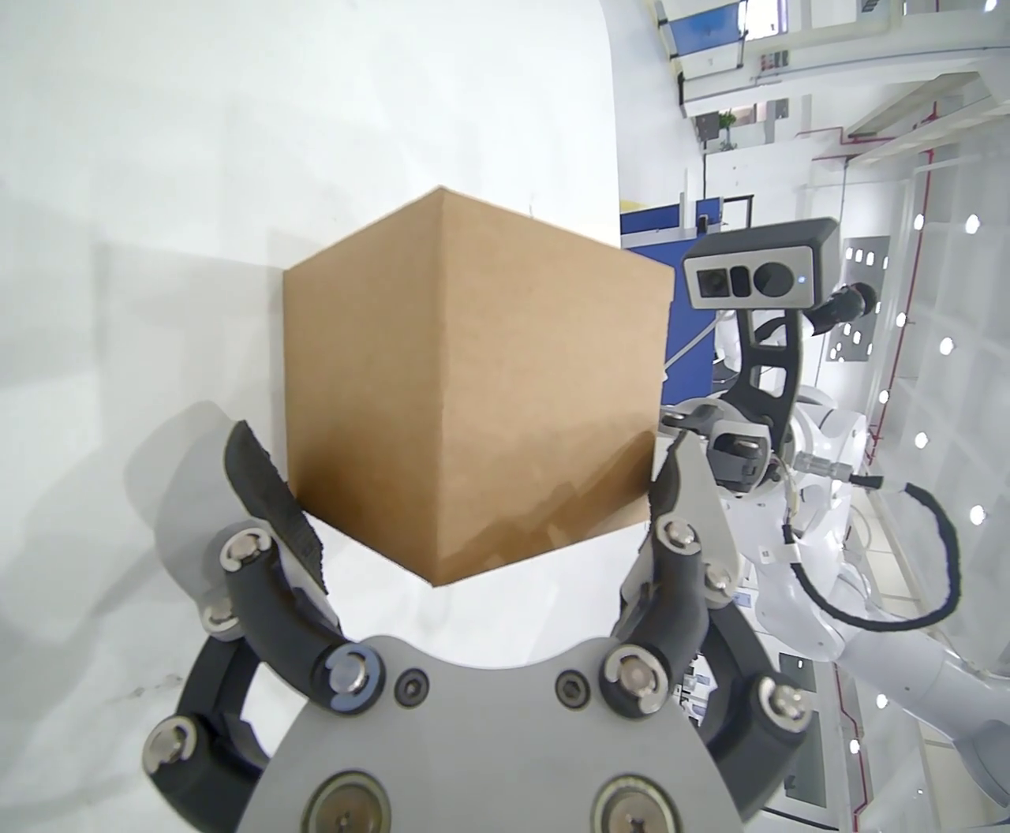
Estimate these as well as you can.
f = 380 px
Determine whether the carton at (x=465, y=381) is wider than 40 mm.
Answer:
Yes.
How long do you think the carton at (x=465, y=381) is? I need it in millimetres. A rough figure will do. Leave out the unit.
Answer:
125
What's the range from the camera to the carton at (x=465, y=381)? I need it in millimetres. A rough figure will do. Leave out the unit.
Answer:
84
